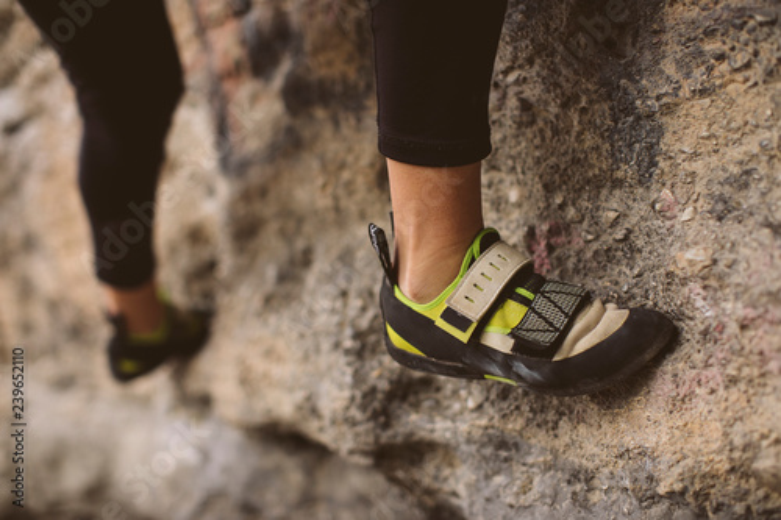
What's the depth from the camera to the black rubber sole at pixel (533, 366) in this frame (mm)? The camera is separated from the black rubber sole at pixel (533, 366) by 546 mm.
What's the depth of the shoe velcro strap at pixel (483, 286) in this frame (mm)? The camera is separated from the shoe velcro strap at pixel (483, 286) by 562 mm.
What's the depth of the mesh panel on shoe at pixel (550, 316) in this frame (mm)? The camera is separated from the mesh panel on shoe at pixel (550, 316) by 545 mm.
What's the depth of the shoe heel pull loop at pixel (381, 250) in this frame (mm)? The camera is separated from the shoe heel pull loop at pixel (381, 250) by 588 mm.
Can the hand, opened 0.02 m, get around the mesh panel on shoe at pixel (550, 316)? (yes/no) No
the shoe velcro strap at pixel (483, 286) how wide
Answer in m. For the shoe velcro strap at pixel (483, 286), the width is 0.031 m.
